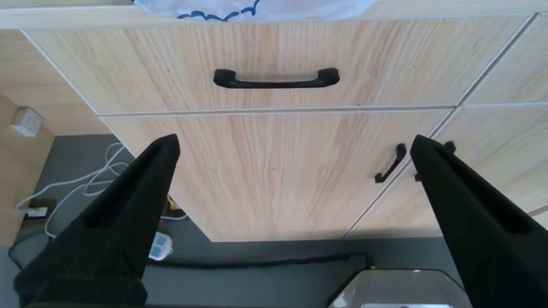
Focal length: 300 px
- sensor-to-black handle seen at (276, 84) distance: 31.1 centimetres
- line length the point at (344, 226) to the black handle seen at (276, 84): 65.0 centimetres
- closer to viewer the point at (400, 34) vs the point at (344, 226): the point at (400, 34)
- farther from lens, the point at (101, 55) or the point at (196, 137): the point at (196, 137)
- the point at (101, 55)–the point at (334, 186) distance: 44.2 centimetres
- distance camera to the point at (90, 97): 35.0 centimetres
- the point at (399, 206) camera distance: 71.5 centimetres
